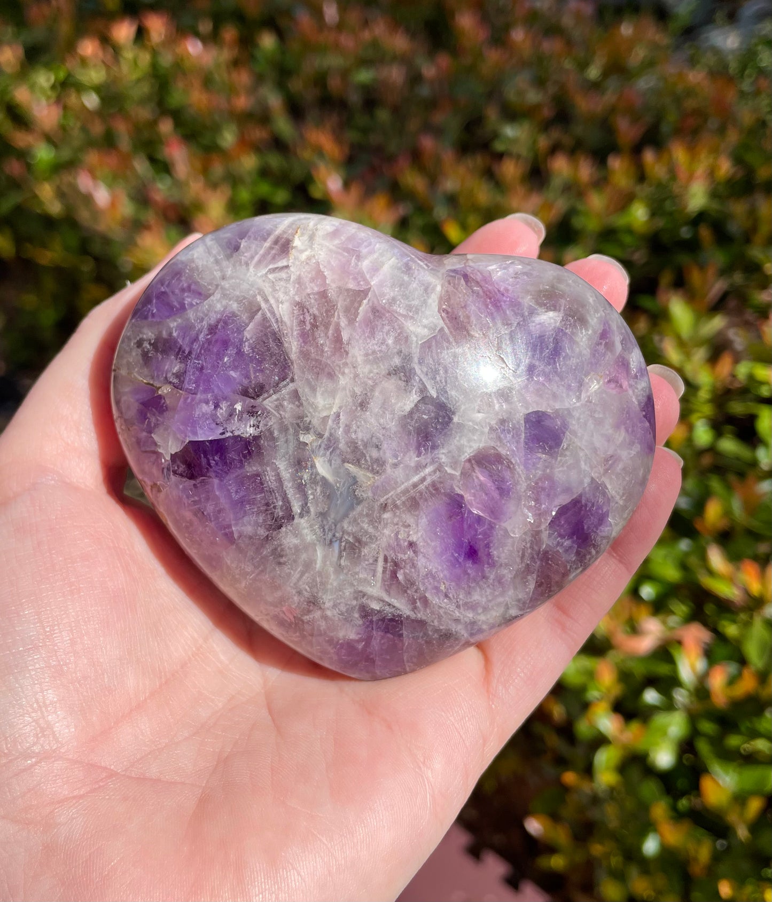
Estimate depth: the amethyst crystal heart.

That's 0.197 meters.

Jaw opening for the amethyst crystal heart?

I'd put it at 0.094 meters.

